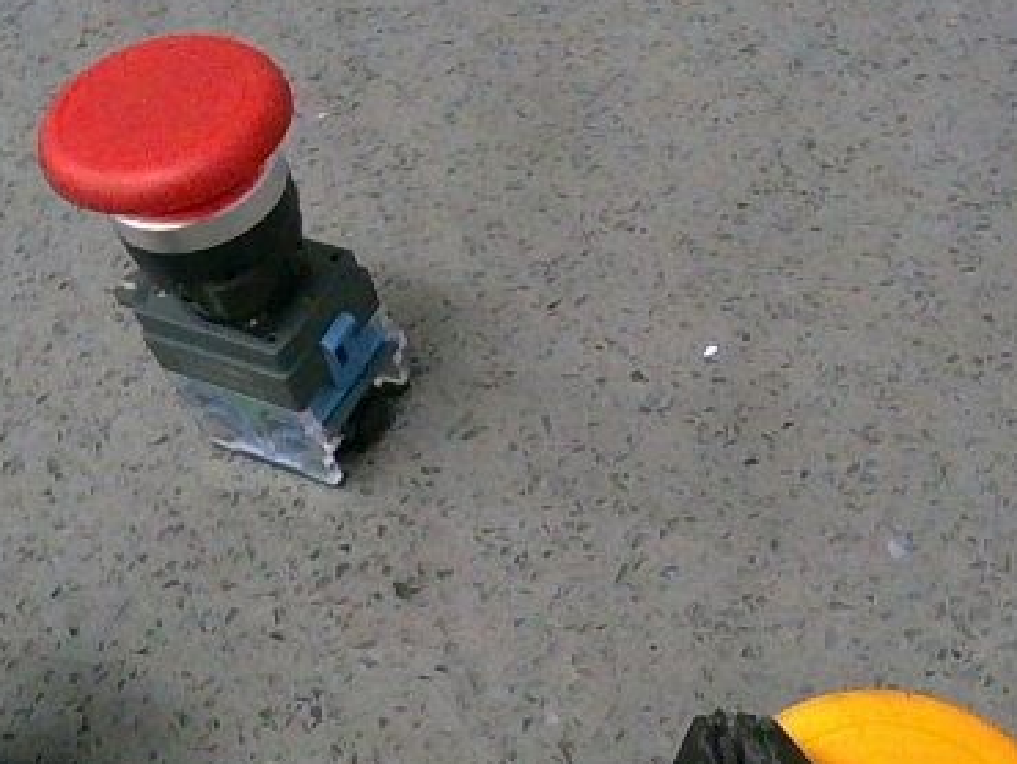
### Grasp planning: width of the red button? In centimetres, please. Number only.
3.9

